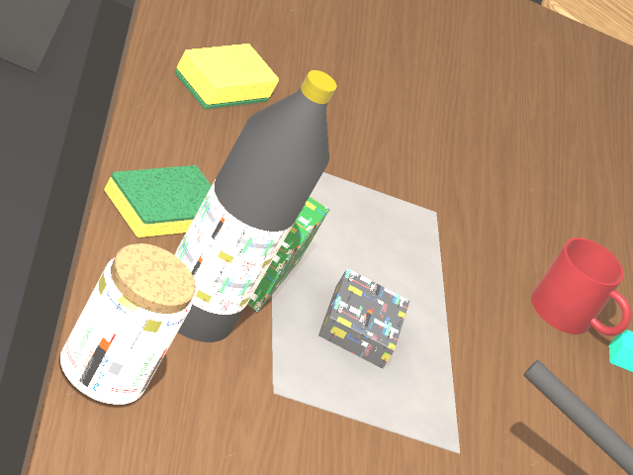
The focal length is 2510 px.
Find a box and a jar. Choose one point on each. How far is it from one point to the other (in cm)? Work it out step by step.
Box: pixel (364, 318), depth ≈ 260.5 cm
Jar: pixel (128, 324), depth ≈ 231.1 cm
Difference across the image ≈ 22.4 cm
Depth difference = 260.5 - 231.1 = 29.4 cm
Distance = sqrt(difference across the image^2 + depth difference^2) = sqrt(22.4^2 + 29.4^2) = 37.0 cm
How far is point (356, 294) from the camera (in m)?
2.630
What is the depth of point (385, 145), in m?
2.924
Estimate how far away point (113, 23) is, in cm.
401.0
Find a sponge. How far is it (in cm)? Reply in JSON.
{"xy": [158, 198], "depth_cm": 261.0}
